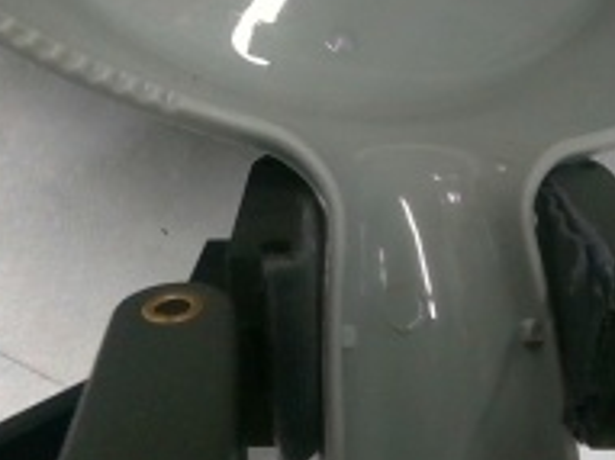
Prompt: Would you say the surface at (429, 252) is behind the grey pan @ (452, 78), depth-wise, from the camera's view?
Options: Yes | No
Response: No

Prompt: Distance of the surface at (362, 329) from the lens?
Options: 3.4 inches | 1.8 inches | 0.9 inches
Response: 3.4 inches

Prompt: What distance separates the surface at (568, 368) from the camera?
Options: 1.7 inches | 3.2 inches
Response: 3.2 inches

Prompt: Of the two, the surface at (520, 59) and the surface at (236, 258), which one is farther back?
Options: the surface at (236, 258) | the surface at (520, 59)
Response: the surface at (520, 59)

Prompt: Is the surface at (474, 242) more in the foreground than the surface at (43, 220)?
Options: No | Yes
Response: Yes

Prompt: How far off is the grey pan @ (452, 78) from the surface at (362, 329)?
Options: 2.2 inches | 4.6 inches
Response: 2.2 inches

